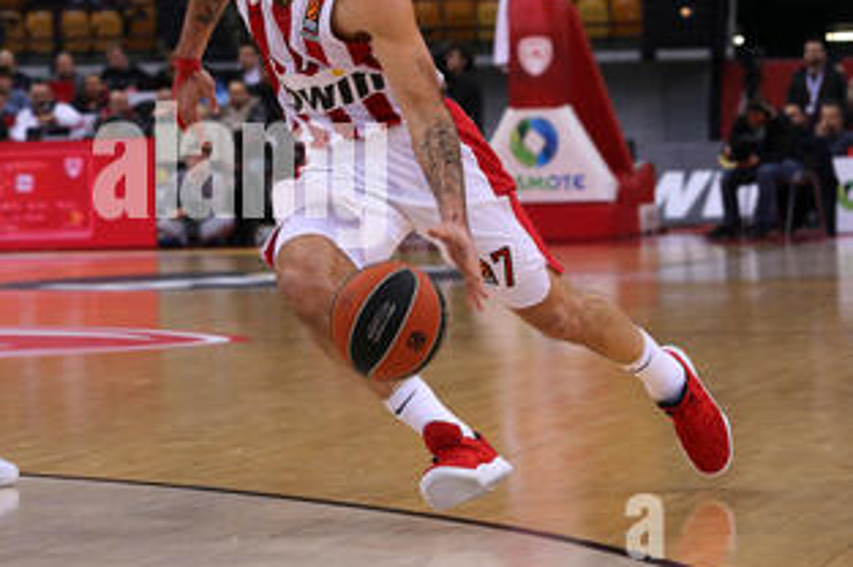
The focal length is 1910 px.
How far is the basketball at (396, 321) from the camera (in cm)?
462.5
